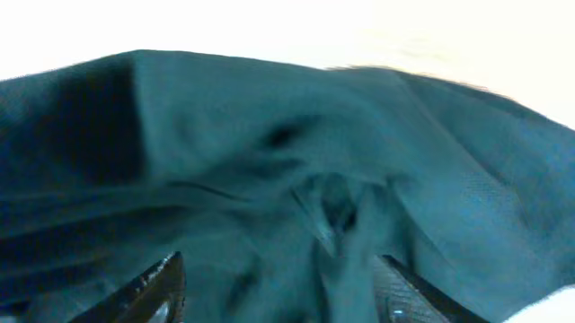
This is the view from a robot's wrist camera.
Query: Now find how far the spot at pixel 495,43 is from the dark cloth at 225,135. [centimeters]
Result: Best guess: 15.9 centimeters.
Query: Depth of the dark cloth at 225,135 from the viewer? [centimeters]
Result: 18.4 centimeters or so.
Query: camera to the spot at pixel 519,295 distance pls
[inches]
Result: 6.4 inches.
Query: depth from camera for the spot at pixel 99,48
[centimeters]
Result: Depth: 23.8 centimeters.
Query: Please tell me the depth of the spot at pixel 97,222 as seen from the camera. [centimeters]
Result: About 21.5 centimeters.
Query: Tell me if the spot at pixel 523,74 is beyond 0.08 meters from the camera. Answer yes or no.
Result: yes
